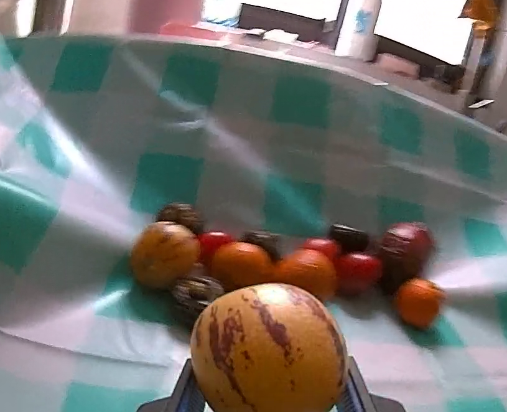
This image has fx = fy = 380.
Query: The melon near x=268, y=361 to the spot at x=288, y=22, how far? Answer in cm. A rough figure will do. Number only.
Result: 111
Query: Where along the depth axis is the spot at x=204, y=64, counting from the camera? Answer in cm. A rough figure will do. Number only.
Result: 36
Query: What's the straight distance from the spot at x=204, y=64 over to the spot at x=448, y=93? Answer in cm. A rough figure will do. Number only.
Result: 95
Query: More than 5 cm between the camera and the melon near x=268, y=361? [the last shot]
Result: Yes.
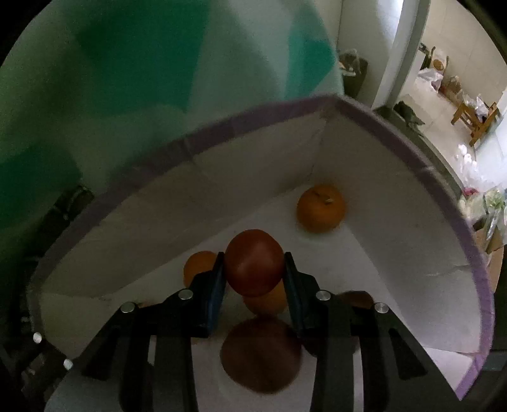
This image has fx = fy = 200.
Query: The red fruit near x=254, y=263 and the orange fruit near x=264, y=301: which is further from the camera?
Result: orange fruit
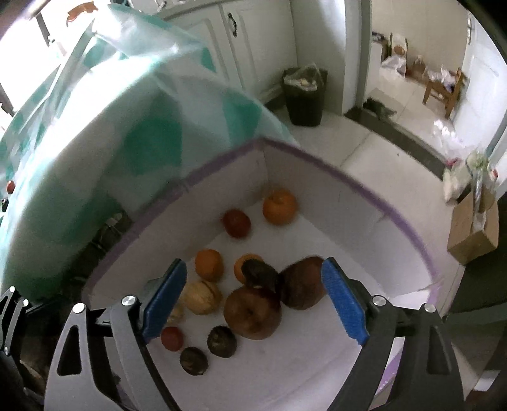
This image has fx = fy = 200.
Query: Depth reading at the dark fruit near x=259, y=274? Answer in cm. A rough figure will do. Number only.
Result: 19
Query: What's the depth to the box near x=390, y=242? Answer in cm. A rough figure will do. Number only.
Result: 17
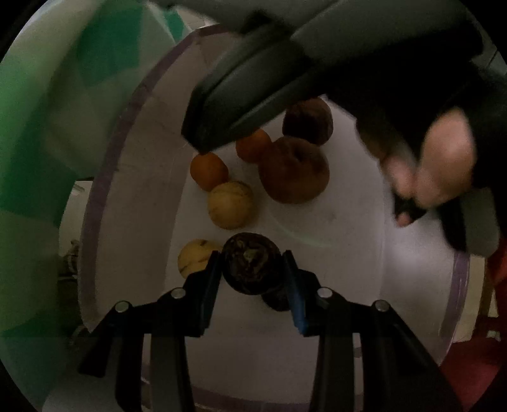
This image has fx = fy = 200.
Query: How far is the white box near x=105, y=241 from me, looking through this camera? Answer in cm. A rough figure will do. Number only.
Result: 11
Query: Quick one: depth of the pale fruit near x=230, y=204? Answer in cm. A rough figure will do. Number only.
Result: 16
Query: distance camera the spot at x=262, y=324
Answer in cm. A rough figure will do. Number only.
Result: 17
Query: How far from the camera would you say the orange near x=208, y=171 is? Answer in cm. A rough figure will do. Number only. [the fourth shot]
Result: 18
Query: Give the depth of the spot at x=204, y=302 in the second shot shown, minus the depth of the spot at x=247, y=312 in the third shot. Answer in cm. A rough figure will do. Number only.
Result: -11
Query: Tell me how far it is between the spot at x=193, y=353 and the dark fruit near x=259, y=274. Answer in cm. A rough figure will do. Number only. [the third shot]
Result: 15
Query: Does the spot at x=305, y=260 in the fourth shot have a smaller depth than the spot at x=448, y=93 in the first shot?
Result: Yes.
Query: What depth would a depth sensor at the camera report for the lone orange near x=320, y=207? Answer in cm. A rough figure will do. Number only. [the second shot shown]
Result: 17
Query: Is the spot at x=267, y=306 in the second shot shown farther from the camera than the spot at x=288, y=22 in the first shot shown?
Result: No.
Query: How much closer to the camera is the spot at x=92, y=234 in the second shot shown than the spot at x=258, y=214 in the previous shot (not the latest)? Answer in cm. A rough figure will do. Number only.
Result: 19
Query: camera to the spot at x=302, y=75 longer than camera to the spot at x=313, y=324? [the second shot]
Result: Yes.
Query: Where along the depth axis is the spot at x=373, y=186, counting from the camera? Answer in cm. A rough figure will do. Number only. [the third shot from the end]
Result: 13
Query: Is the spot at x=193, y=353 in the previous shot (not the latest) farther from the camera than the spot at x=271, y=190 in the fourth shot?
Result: Yes.
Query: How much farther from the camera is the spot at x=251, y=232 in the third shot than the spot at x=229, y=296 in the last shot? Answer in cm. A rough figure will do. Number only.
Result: 11
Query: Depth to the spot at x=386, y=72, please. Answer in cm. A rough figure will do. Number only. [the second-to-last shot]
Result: 133
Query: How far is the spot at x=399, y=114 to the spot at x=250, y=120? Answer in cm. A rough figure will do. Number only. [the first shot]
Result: 17
